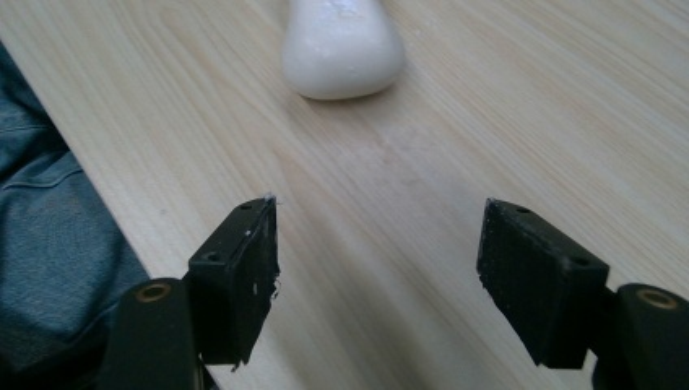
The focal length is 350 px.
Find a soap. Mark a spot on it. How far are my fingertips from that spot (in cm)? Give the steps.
Where the fingertips would meet: at (371, 221), depth ≈ 11.2 cm
Soap: at (343, 44), depth ≈ 13.9 cm
Forward = object depth - fingertip depth = 13.9 - 11.2 = 2.7 cm
Right of the fingertips ≈ -0.9 cm
Down from the fingertips ≈ -6.8 cm
Straight-line distance = √(forward² + right² + down²) = √(2.7² + (-0.9)² + (-6.8)²) = 7.4 cm
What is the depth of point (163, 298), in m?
0.062
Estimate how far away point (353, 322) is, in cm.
12.8
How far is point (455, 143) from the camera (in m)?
0.152
